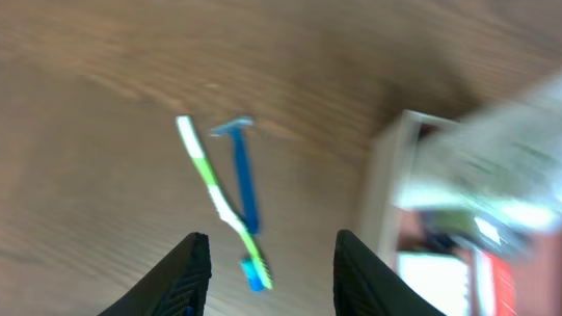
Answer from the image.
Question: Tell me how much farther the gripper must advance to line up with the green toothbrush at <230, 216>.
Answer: 7.2 in.

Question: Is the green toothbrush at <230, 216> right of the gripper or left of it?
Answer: Left.

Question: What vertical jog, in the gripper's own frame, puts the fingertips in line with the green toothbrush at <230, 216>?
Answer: Down: 5.7 in.

